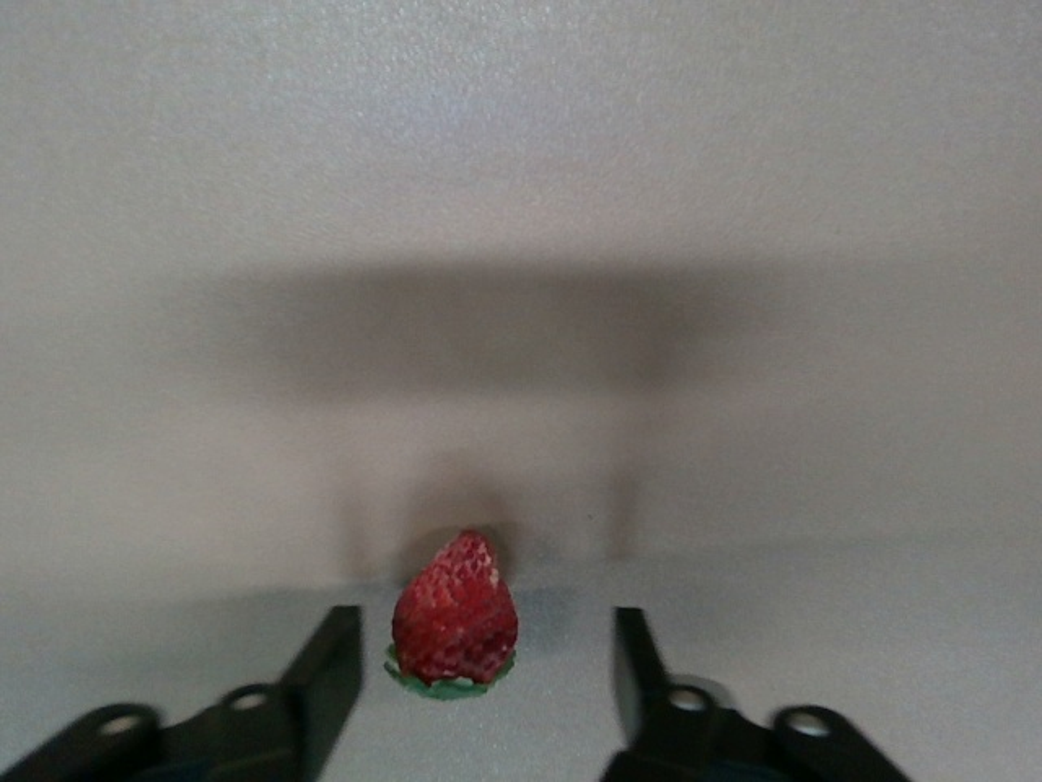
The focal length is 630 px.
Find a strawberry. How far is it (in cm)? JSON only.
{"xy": [456, 611], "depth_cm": 13.7}
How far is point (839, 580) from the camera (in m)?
0.166
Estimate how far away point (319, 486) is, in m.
0.150
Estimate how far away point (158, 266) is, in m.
0.132
